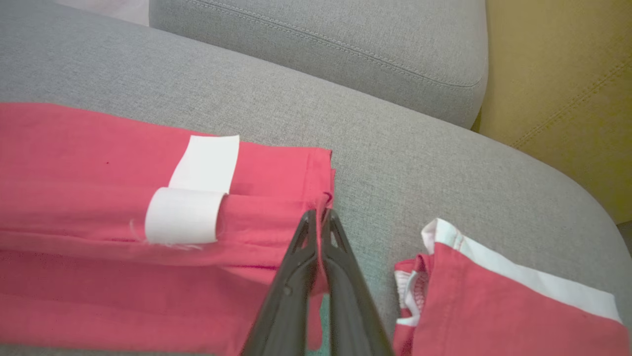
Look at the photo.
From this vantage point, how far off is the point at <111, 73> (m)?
0.194
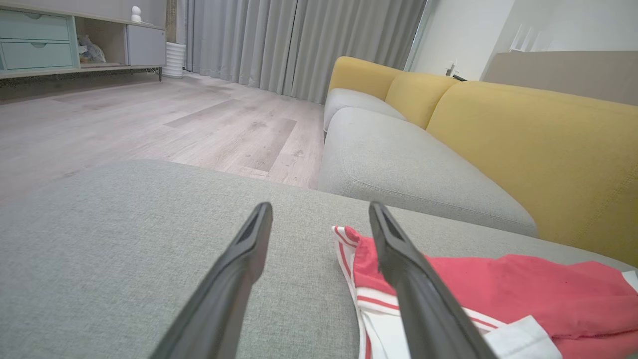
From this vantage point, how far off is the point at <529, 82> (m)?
1.189
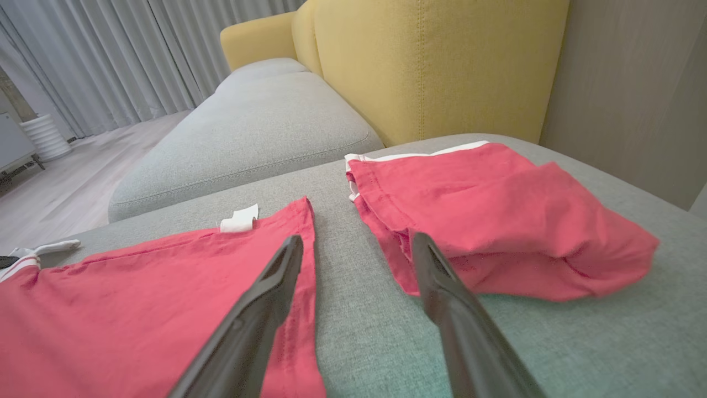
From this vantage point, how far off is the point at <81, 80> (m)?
2.679
